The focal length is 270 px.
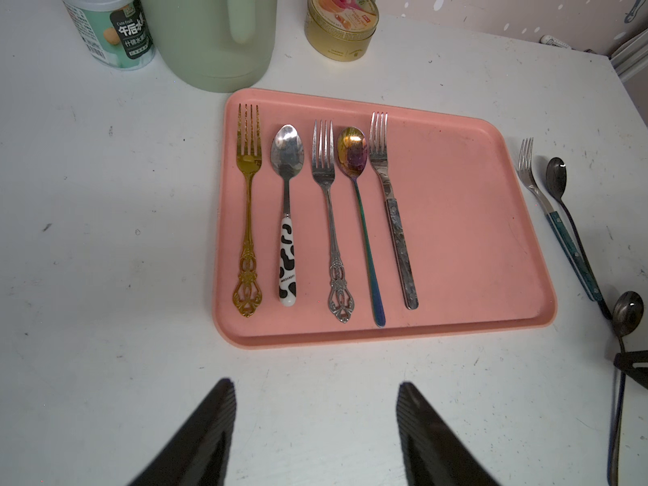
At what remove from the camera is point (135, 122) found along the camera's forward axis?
28.0 centimetres

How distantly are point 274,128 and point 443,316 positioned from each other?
0.273 meters

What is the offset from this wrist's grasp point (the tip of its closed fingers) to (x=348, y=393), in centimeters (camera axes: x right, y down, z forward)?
(2.4, 7.9, 15.4)

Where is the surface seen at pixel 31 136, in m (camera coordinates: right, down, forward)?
(-0.278, -0.095, 0.251)

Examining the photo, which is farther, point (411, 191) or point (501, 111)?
point (501, 111)

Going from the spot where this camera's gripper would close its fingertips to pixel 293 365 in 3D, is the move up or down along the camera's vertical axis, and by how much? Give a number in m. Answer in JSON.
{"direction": "down", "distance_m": 0.054}

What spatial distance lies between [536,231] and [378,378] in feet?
0.961

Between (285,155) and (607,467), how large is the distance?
45.2cm

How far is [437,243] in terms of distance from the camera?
1.059ft

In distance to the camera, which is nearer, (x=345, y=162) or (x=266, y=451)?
(x=266, y=451)

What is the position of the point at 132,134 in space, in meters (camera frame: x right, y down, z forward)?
(-0.198, -0.105, 0.275)

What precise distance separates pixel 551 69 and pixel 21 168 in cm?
78.7

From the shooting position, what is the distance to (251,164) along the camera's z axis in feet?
0.955

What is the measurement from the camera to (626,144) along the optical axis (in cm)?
48.9

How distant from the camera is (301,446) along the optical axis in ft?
0.751

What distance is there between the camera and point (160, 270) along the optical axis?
0.243m

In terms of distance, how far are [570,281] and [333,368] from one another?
12.99 inches

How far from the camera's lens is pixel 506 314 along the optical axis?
1.037ft

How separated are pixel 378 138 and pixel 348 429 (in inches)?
11.94

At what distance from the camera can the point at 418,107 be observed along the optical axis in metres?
0.391

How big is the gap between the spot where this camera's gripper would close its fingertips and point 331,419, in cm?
17.3

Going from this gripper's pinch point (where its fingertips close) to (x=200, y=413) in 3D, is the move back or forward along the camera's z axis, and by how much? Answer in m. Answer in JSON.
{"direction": "back", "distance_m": 0.019}

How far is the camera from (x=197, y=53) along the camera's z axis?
266 millimetres

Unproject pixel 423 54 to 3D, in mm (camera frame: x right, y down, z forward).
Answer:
(157, -281, 432)

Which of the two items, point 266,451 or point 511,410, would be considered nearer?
point 266,451

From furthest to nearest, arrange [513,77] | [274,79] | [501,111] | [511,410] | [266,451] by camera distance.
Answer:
[513,77] → [501,111] → [274,79] → [511,410] → [266,451]

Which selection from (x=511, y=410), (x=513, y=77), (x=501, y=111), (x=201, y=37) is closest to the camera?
(x=201, y=37)
